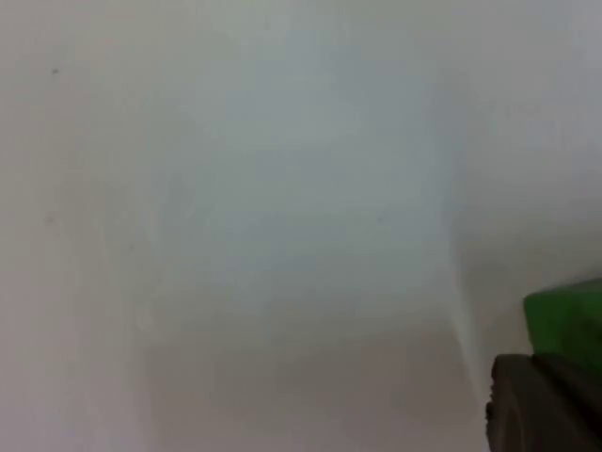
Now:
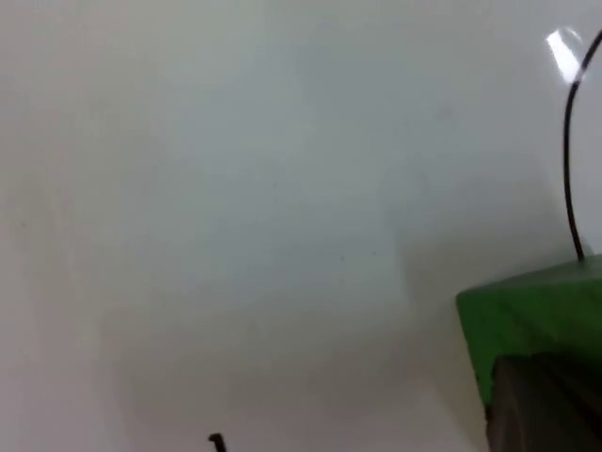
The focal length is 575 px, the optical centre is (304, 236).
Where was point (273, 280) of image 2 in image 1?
[561, 273]
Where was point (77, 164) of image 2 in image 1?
[405, 167]
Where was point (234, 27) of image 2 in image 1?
[524, 45]
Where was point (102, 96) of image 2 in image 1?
[423, 108]
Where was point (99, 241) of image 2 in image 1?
[424, 234]
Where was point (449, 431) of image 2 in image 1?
out of view
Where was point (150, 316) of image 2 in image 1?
[465, 301]
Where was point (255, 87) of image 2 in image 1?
[542, 99]
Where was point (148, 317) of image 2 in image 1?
[463, 301]
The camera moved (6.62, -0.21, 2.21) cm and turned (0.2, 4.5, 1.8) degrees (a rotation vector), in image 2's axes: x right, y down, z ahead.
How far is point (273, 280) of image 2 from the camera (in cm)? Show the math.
Match in image 1: (561, 273)
Lens distortion: small
With the camera's turn undone = (561, 273) rotated by (-0.2, -4.5, -1.8) degrees = (510, 267)
Parallax in x = 510 − 273 = 237 px
Pixels from centre = 510 − 304 = 206 px
Depth = (focal length × move right − pixels from centre × move ahead) / parallax = (575 × 6.62 − 206 × 2.21) / 237 = (3806.5 − 455.26) / 237 = 3351.24 / 237 = 14.1 cm
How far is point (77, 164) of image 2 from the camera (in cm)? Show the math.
Match in image 1: (405, 167)
Lens distortion: small
With the camera's turn undone = (405, 167) rotated by (-0.2, -4.5, -1.8) degrees = (357, 167)
Parallax in x = 357 − 77 = 280 px
Pixels from centre = 357 − 304 = 53 px
Depth = (focal length × move right − pixels from centre × move ahead) / parallax = (575 × 6.62 − 53 × 2.21) / 280 = (3806.5 − 117.13) / 280 = 3689.37 / 280 = 13.2 cm
